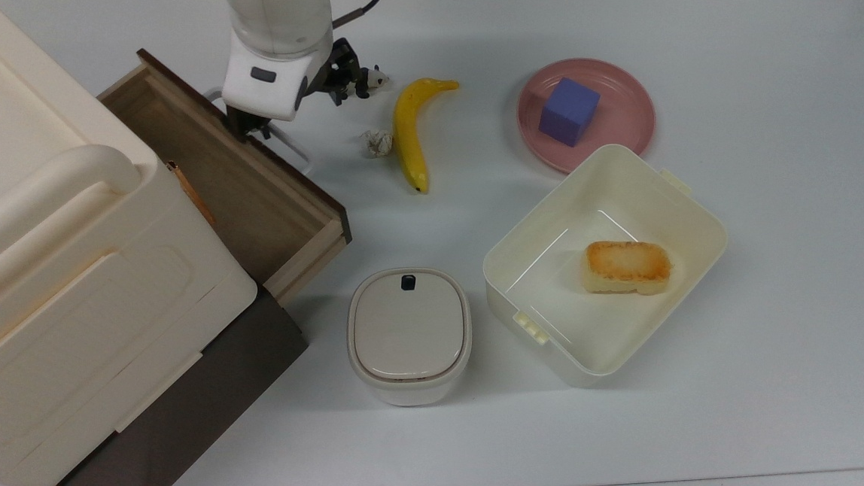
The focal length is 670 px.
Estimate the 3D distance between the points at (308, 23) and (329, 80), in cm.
19.2
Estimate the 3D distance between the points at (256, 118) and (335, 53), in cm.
11.4
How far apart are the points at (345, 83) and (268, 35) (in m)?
0.211
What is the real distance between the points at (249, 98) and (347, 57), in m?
0.160
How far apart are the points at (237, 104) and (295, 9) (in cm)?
11.7
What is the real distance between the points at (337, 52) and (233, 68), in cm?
15.4
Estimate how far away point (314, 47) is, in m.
0.596
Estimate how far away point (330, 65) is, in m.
0.718
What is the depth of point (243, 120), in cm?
70.9
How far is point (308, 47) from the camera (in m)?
0.591
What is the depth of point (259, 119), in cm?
73.6
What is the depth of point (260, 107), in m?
0.594
